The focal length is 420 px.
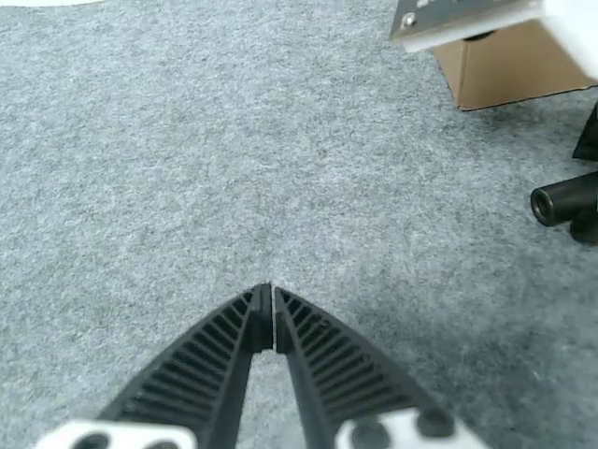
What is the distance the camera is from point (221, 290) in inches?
8.38

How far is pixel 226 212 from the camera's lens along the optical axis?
0.786 ft

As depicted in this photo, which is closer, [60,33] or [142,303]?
[142,303]

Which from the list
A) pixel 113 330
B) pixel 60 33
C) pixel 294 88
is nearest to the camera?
pixel 113 330

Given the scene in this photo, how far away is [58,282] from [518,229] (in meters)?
0.243

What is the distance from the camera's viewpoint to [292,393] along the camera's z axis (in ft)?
0.584

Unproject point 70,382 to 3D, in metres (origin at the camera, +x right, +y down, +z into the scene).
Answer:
(-0.109, 0.075, 0.203)

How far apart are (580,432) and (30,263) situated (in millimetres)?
284

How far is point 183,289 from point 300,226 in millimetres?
69

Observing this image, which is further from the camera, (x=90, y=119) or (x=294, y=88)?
(x=90, y=119)

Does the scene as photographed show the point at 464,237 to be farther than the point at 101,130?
No

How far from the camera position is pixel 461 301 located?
0.607 ft

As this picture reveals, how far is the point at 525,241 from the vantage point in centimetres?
19.4

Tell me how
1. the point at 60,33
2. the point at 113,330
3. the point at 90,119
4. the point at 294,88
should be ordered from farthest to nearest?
the point at 60,33 → the point at 90,119 → the point at 294,88 → the point at 113,330

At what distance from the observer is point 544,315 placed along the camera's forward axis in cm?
17.5

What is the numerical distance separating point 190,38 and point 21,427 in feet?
0.974

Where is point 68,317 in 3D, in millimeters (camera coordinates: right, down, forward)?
(-121, 49, 224)

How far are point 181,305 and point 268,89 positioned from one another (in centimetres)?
16.1

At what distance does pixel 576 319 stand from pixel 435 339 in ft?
0.183

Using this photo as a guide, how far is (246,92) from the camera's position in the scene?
297mm

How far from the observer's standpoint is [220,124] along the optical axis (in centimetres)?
28.3

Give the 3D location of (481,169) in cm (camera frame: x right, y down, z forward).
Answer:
(9.6, -2.9, 22.0)

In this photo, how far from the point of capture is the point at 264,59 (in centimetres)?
31.3
